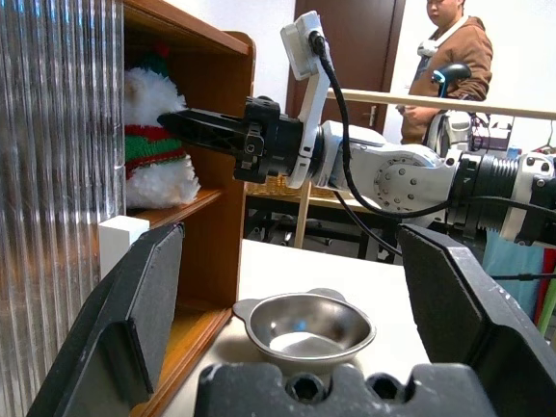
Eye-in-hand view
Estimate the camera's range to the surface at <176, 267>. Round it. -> 10 cm.
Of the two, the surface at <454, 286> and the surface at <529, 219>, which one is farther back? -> The surface at <529, 219>.
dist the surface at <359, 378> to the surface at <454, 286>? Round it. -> 3 cm.
